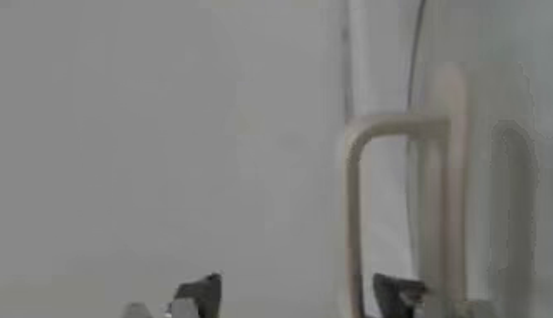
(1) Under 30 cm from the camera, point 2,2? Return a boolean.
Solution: false
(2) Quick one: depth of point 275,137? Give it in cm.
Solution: about 61.6 cm
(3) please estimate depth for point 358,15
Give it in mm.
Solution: about 537 mm
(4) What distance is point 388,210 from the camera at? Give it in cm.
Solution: about 46.7 cm
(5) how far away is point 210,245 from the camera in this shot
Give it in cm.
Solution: about 63.0 cm
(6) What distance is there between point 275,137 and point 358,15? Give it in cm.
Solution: about 16.1 cm
